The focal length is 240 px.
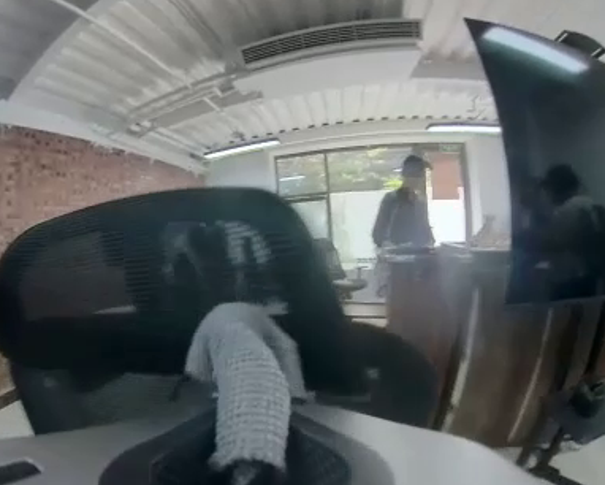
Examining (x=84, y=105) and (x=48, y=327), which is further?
(x=84, y=105)

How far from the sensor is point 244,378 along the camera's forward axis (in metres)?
0.078

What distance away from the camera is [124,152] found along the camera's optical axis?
2.356 meters

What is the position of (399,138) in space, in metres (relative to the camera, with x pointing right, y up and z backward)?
(1.439, 1.513, -3.428)

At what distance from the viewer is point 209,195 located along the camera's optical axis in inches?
5.93

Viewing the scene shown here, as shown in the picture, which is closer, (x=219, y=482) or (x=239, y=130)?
(x=219, y=482)

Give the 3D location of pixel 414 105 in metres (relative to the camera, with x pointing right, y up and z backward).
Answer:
(1.460, 1.749, -2.888)

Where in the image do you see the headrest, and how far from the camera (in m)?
(148, 265), 0.146 m

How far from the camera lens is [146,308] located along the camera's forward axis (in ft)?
0.474

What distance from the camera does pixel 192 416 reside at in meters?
0.068

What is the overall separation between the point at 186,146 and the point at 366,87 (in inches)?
99.97

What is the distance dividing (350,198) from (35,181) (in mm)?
3843

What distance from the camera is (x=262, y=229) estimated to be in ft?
0.472

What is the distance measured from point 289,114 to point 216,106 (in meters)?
1.003

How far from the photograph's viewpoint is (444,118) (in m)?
3.172

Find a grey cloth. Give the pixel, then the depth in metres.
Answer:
(247, 392), 0.074 metres

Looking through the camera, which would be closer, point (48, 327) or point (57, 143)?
point (48, 327)

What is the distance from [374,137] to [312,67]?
1904mm

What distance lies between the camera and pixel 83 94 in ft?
5.140
